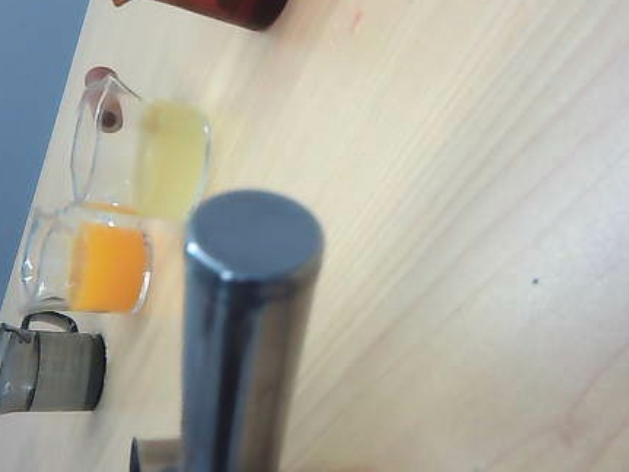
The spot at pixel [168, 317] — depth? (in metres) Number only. 0.34
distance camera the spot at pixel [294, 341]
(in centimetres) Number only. 9
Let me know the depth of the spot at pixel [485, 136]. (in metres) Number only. 0.16
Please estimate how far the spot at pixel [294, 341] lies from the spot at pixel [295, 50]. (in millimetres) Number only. 185
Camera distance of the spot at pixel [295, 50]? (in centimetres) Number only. 26
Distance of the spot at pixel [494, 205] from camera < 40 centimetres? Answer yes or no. yes
